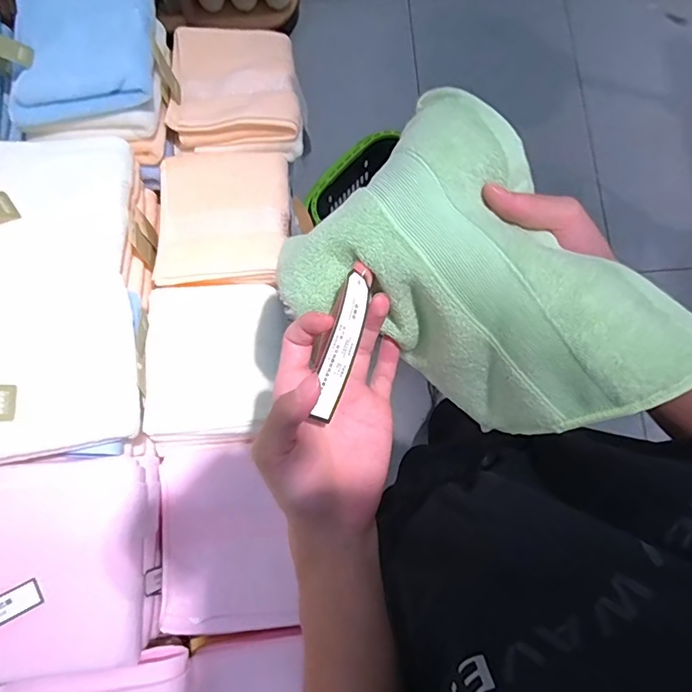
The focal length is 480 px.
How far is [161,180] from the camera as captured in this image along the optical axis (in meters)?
0.649

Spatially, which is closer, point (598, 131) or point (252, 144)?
point (252, 144)

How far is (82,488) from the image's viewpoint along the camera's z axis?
45.9cm

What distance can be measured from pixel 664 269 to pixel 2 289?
2.016 metres

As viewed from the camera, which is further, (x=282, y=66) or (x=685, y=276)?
(x=685, y=276)

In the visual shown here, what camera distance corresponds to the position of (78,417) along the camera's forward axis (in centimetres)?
47.3

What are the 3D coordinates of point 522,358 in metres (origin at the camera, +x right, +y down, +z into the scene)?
(0.108, 0.008, 0.304)

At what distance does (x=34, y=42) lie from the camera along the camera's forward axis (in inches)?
22.36

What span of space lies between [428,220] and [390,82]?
2.027 m

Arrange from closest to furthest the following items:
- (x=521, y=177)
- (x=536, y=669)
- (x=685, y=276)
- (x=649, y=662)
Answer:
(x=649, y=662)
(x=536, y=669)
(x=521, y=177)
(x=685, y=276)

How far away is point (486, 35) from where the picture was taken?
6.005 feet

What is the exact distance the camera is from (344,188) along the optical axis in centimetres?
143.4

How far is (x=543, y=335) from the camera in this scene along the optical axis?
0.946ft

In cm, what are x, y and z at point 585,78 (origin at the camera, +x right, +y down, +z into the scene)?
(88.0, -98.8, 190.8)

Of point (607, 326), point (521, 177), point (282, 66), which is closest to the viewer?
point (607, 326)

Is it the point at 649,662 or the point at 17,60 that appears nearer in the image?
the point at 649,662

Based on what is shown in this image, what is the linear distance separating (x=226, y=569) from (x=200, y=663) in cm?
9.5

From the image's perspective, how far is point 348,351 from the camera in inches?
12.10

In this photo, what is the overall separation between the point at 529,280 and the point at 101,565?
1.455ft

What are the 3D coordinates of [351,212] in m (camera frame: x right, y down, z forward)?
(0.003, -0.086, 0.317)

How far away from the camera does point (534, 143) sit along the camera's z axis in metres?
1.831

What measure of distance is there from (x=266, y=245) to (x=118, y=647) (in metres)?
0.461

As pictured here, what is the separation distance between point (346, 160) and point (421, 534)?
1158 millimetres
